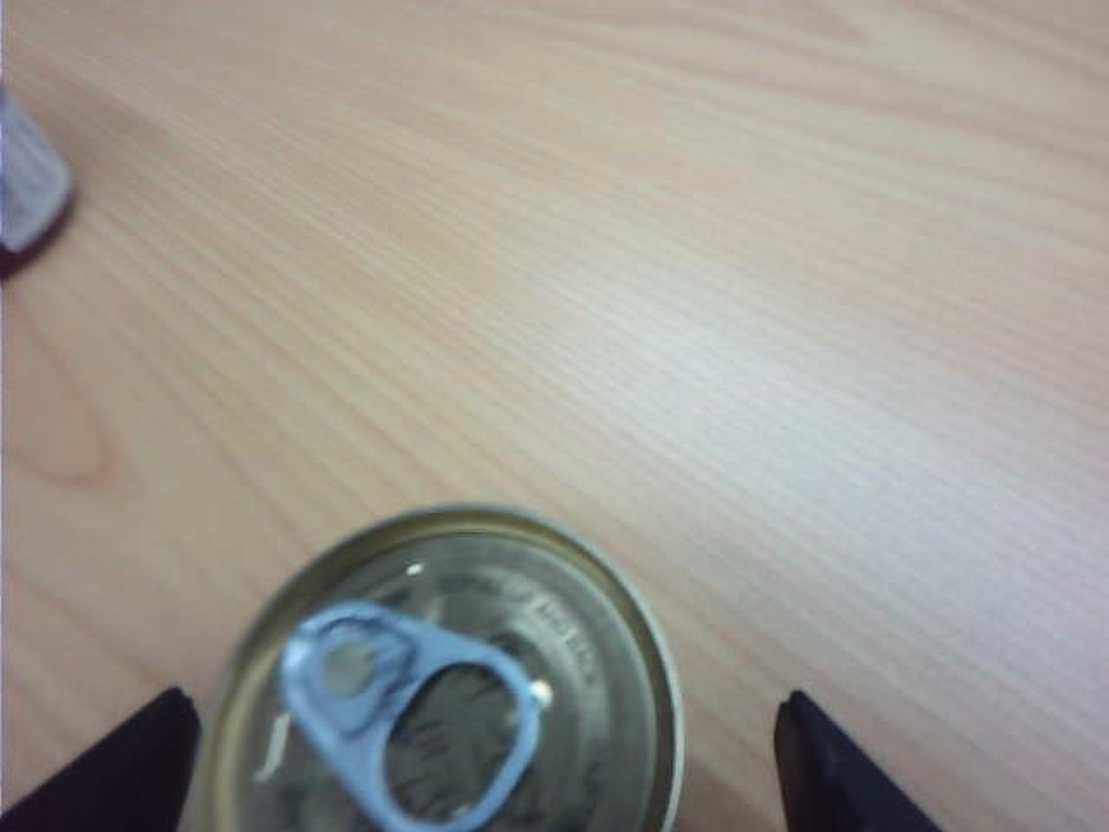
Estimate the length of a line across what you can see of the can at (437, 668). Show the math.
Physical size ~ 5.5 cm
Opposite edges: (227, 668), (673, 668)
Size in the image = 673 - 227 = 446 px
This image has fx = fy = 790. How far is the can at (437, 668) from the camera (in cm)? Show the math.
Distance = focal length * physical size / size in the image = 790 * 5.5 / 446 = 9.7 cm
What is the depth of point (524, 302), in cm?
17.9
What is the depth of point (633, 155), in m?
0.202
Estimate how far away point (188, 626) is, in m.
0.143
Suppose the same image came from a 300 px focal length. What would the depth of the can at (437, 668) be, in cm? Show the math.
Distance = focal length * physical size / size in the image = 300 * 5.5 / 446 = 3.7 cm
